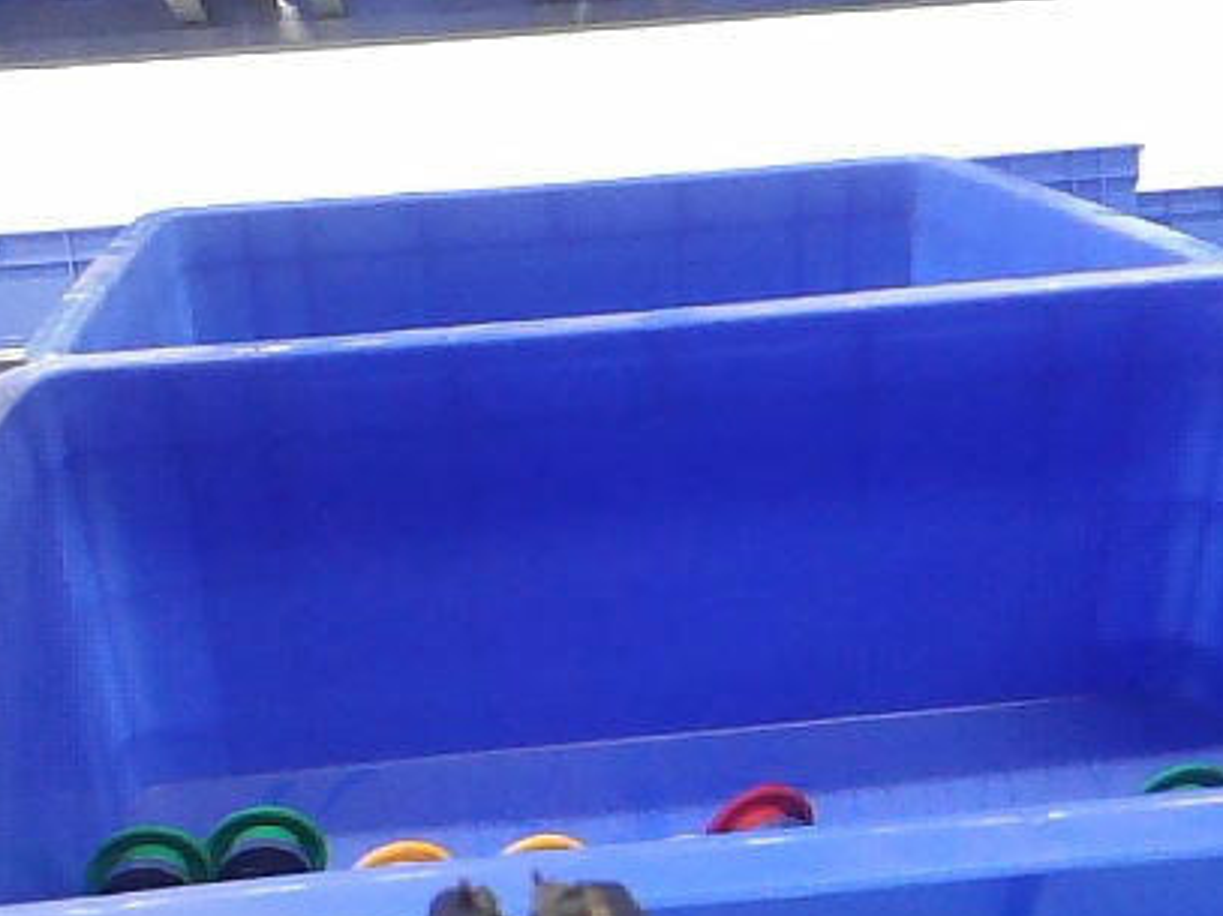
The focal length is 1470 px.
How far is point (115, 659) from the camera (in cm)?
51.1
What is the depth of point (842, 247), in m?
0.808
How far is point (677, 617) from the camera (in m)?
0.533
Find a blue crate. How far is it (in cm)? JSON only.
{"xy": [295, 268], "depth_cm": 79.0}
